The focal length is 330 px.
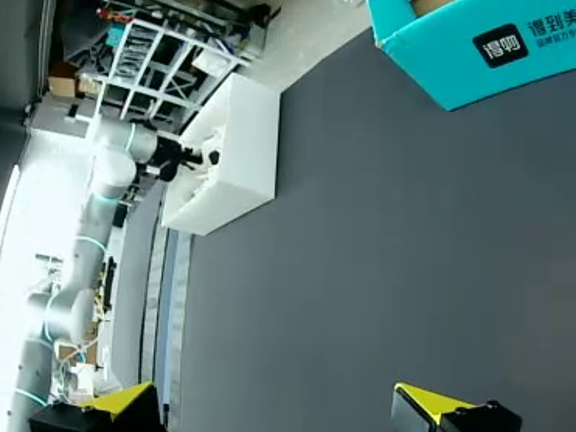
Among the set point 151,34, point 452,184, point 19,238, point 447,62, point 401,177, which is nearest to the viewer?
point 447,62

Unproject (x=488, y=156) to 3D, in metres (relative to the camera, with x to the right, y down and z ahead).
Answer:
(0.246, -0.084, 0.346)

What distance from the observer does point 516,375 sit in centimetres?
24.8

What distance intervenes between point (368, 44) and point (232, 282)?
624 millimetres

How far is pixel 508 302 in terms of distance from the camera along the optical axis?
0.929 feet

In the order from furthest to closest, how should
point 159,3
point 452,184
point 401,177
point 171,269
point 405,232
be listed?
point 159,3 → point 171,269 → point 401,177 → point 405,232 → point 452,184

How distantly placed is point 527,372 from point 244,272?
0.61 m

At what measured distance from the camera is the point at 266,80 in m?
2.89

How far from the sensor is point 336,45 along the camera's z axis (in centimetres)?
212.0

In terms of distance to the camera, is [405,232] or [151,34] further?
[151,34]

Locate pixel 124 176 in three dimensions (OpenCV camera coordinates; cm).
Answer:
(-42.2, -11.7, 77.8)

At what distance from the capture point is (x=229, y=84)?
735mm

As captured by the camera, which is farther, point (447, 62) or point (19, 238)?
point (19, 238)

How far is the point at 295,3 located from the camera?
288.4cm

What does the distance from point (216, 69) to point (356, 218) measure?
11.480 ft

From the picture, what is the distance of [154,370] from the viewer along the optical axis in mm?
1188

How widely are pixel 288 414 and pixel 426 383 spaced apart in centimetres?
28.3

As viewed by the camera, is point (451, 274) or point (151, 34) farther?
point (151, 34)

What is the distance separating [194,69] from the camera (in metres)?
3.98

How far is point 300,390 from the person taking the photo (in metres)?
0.49

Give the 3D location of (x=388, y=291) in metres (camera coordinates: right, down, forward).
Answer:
(0.137, 0.098, 0.417)

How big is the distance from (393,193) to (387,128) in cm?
11.6

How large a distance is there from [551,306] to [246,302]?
1.943 feet
